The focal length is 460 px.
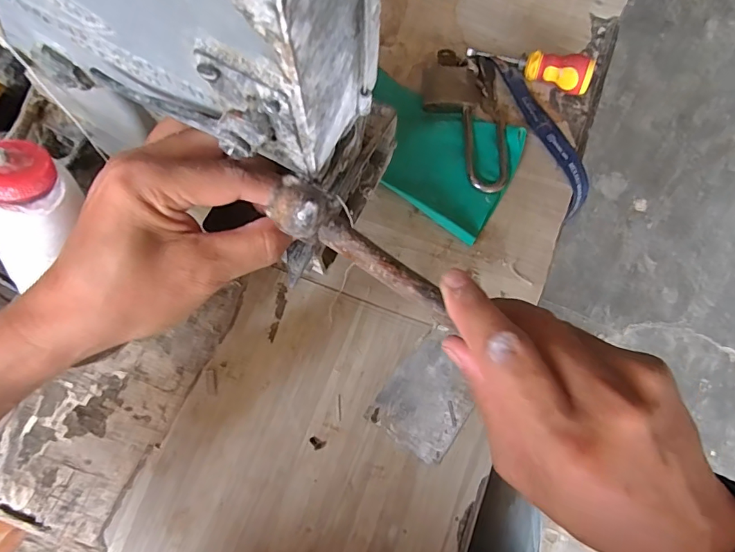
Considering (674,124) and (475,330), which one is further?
(674,124)

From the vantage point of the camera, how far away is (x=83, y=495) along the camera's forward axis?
35.1 centimetres

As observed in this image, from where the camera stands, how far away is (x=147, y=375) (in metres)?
0.38

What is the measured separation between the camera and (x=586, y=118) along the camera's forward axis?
42.8 cm

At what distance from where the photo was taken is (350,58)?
15.1cm

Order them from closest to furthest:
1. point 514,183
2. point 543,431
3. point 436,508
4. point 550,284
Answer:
point 543,431, point 436,508, point 514,183, point 550,284

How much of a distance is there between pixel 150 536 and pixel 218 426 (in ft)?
0.27

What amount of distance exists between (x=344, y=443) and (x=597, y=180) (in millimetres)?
835

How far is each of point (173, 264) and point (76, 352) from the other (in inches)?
2.18

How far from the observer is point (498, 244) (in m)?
0.39

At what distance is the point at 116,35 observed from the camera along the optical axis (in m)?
0.16

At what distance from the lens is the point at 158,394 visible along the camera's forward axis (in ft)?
1.22

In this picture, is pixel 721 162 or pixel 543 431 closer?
pixel 543 431

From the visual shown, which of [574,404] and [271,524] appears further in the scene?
[271,524]

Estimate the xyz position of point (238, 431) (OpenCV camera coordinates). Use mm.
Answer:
(-97, 118, 359)

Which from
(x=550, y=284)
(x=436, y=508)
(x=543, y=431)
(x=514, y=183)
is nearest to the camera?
(x=543, y=431)

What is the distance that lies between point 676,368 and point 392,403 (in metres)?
0.71

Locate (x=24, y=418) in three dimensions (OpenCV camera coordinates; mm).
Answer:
(-254, 106, 369)

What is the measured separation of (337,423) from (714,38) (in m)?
1.23

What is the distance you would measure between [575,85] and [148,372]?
44.5cm

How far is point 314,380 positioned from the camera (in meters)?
0.37

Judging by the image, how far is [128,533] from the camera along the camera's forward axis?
1.123 feet

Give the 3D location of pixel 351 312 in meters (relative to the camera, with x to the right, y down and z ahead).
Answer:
(-0.011, 0.030, 0.383)
